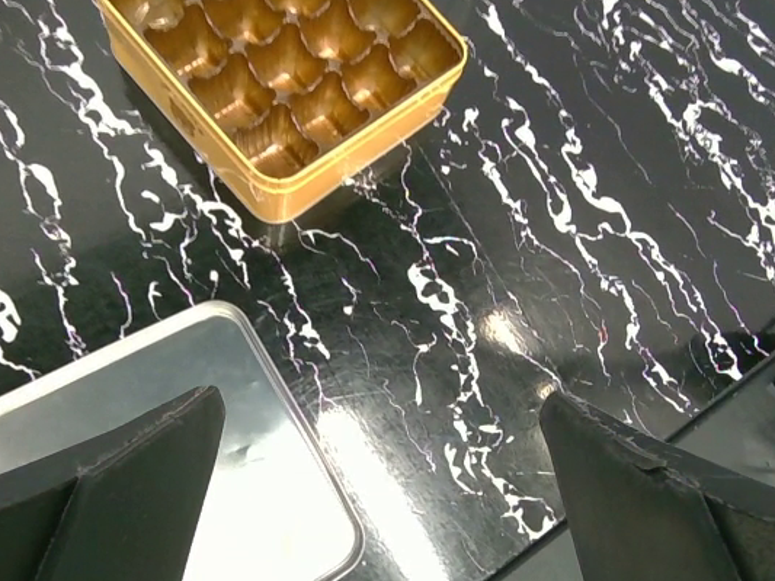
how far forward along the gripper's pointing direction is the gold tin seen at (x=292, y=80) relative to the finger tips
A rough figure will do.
The gold tin seen at (x=292, y=80): 30 cm.
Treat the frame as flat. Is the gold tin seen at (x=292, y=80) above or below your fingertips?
The gold tin seen at (x=292, y=80) appears above the fingertips in the frame.
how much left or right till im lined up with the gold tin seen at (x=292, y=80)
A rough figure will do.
7 cm to the left to line up with the gold tin seen at (x=292, y=80).
